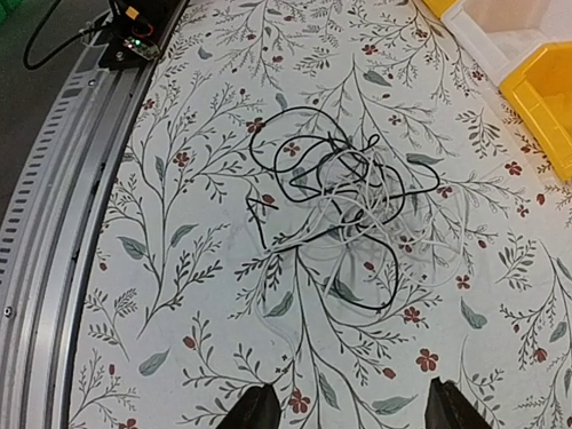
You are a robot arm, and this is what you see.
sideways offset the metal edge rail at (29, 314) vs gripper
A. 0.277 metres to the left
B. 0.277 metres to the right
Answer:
A
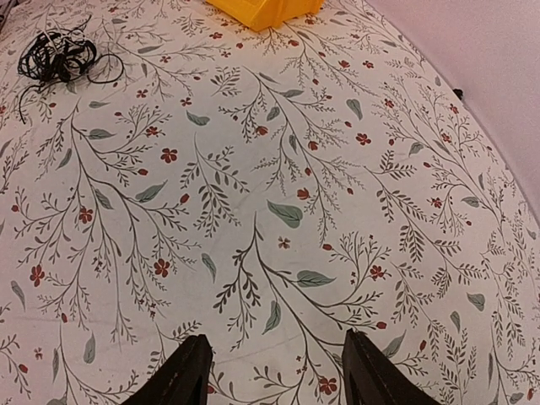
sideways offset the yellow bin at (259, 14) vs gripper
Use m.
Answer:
0.014 metres to the left.
